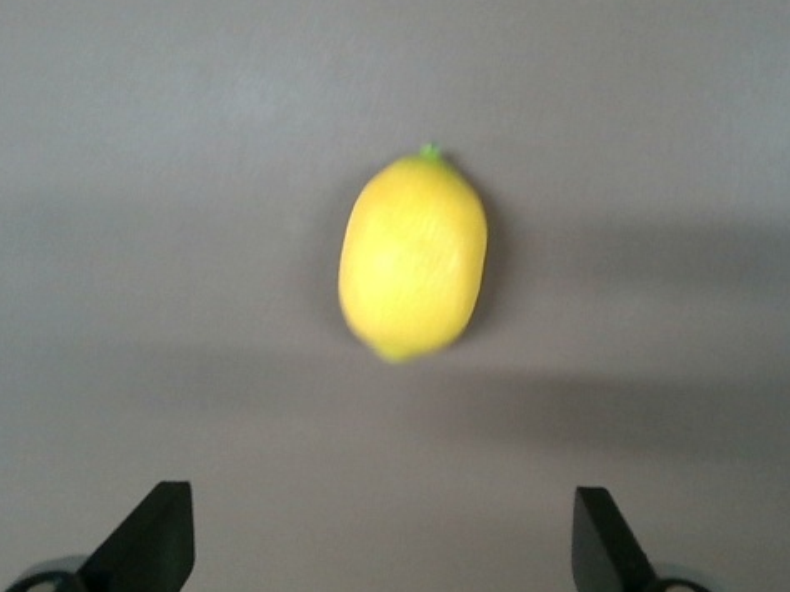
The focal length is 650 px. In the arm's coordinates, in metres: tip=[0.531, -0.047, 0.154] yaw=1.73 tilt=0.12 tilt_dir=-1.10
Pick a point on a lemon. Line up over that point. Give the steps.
Lemon: at (414, 245)
Spot straight below the gripper: (442, 358)
Error right in the picture ≈ -0.005 m
Error up in the picture ≈ 0.061 m
Picture right, in the arm's axes = (cos(yaw), sin(yaw)) = (cos(1.73), sin(1.73)) = (-0.159, 0.987)
Picture up, in the arm's axes = (-sin(yaw), cos(yaw)) = (-0.987, -0.159)
Move = error right × picture right + error up × picture up = -0.005 × (-0.159, 0.987) + 0.061 × (-0.987, -0.159) = (-0.059, -0.015) m
Goal = tip + move = (0.531, -0.047) + (-0.059, -0.015) = (0.472, -0.062) m
Length of the move = √((-0.059)² + (-0.015)²) = 0.061 m
Lined up already (within 0.02 m)? 0.061 ≥ 0.02, so no
